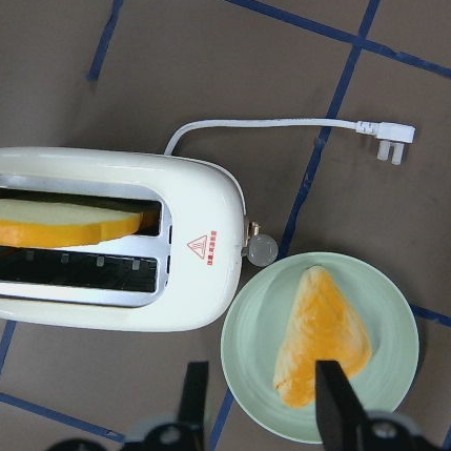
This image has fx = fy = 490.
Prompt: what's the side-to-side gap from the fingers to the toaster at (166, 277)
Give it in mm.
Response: Left: 55 mm.

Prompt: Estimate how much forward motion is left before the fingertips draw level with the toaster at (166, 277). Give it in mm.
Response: 193 mm.

